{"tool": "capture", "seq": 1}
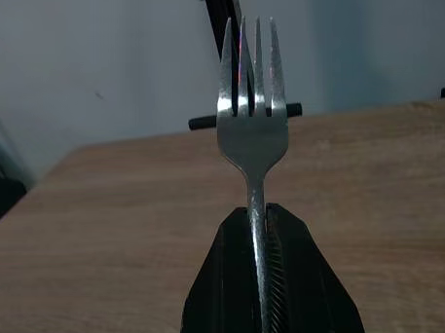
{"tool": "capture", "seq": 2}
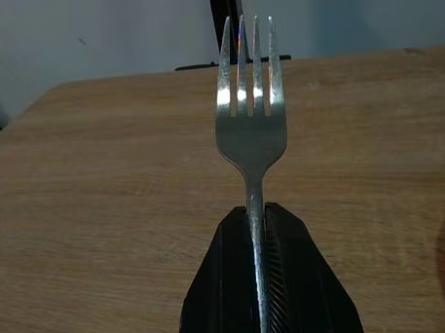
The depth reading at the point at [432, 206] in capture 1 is 29.2 cm.
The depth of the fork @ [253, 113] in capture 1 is 12.6 cm.
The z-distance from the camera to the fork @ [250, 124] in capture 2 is 13.0 cm.
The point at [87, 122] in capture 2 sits 45.2 cm from the camera.
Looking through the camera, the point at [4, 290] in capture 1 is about 34.8 cm away.
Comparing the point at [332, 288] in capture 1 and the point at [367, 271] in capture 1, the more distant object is the point at [367, 271] in capture 1.
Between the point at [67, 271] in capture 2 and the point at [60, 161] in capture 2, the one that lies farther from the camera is the point at [60, 161] in capture 2.
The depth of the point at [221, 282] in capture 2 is 7.3 cm.
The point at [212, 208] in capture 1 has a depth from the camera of 37.1 cm.
